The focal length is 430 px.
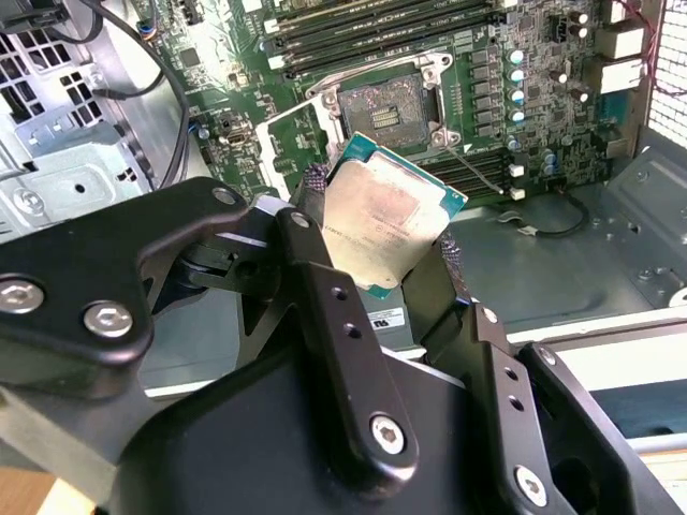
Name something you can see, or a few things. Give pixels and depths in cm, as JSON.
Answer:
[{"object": "cpu", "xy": [388, 219], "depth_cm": 14.3}]

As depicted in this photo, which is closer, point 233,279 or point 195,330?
point 233,279

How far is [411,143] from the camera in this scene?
1.039 feet

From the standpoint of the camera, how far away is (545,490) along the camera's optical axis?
2.66 inches

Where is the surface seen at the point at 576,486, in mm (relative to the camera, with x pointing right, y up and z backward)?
(49, -48, -88)

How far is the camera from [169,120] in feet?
1.080

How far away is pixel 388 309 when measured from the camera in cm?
28.1

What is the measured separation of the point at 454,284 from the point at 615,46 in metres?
0.225

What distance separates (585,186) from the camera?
1.100ft

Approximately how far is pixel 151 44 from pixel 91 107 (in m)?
0.068

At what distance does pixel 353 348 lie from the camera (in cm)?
7.5

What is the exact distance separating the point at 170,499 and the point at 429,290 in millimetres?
106

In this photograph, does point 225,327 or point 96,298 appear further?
point 225,327

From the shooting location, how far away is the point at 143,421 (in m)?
0.062

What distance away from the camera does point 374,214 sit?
0.467ft

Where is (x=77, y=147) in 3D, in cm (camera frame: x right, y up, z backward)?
(-15.2, 6.2, -24.3)

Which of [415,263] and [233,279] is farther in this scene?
[415,263]

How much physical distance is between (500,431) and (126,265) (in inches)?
2.80
